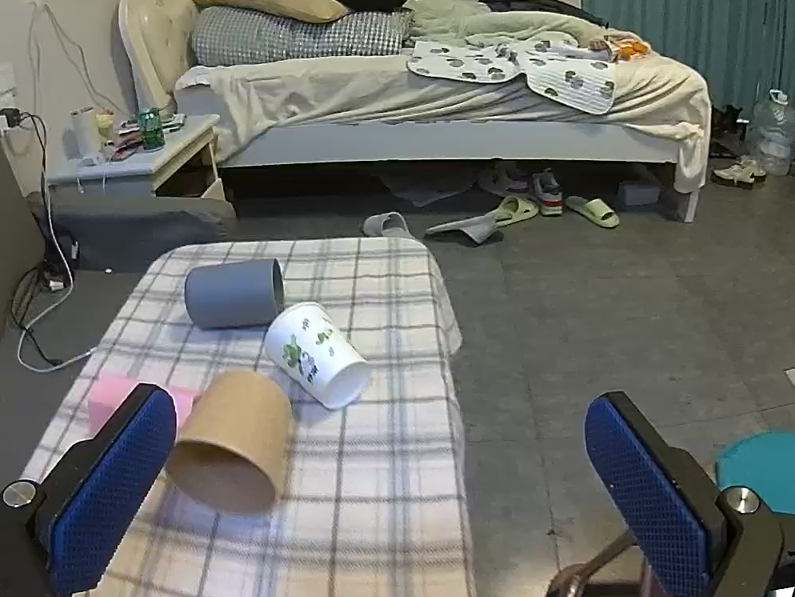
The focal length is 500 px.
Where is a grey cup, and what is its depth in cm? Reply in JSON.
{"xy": [243, 293], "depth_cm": 49.5}
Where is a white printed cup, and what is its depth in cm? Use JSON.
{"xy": [305, 344], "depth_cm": 41.5}
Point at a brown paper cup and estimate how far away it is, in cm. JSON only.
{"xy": [243, 449], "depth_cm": 29.6}
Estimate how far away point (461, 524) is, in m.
0.314
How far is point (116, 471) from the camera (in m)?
0.077
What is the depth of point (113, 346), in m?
0.500
